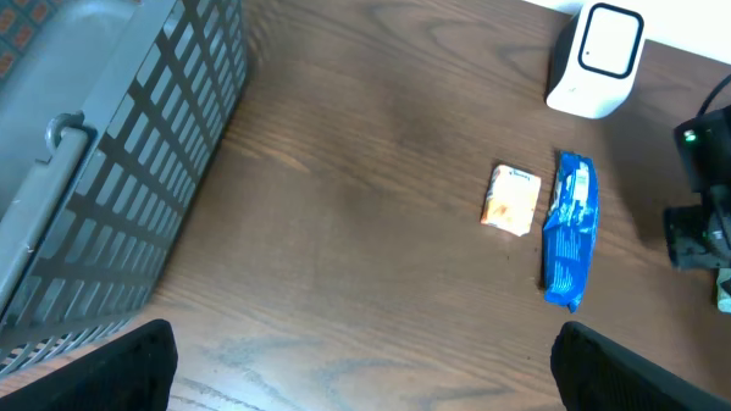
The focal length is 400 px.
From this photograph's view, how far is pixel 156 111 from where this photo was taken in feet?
0.864

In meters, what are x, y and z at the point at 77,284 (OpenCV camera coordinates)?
(-0.178, 0.049, 0.241)

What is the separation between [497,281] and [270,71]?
38.5 centimetres

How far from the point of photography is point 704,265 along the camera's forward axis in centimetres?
40.3

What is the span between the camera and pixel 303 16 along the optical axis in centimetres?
53.4

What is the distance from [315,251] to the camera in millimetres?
456

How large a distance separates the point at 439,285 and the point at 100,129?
37.3cm

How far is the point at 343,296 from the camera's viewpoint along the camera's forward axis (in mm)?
447

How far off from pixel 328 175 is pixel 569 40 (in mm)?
354

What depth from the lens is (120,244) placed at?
28.0cm

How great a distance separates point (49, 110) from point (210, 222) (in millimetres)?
229

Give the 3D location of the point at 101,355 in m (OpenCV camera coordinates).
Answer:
(-0.050, 0.029, 0.074)

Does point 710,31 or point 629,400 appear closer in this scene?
point 629,400

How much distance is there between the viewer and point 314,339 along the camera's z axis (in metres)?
0.432

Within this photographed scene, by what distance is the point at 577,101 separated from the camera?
519 mm

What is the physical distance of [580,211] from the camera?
18.72 inches

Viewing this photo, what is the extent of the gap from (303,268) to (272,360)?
102mm

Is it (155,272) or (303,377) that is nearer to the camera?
(155,272)

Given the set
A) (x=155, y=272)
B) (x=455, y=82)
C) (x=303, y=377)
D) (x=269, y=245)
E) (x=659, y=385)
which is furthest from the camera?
(x=455, y=82)

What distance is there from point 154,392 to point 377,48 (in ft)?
1.696

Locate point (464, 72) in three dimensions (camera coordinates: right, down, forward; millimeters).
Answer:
(135, -182, 541)

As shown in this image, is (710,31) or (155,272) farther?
(710,31)

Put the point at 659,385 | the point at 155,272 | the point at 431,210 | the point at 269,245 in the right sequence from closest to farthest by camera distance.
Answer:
the point at 659,385 → the point at 155,272 → the point at 269,245 → the point at 431,210
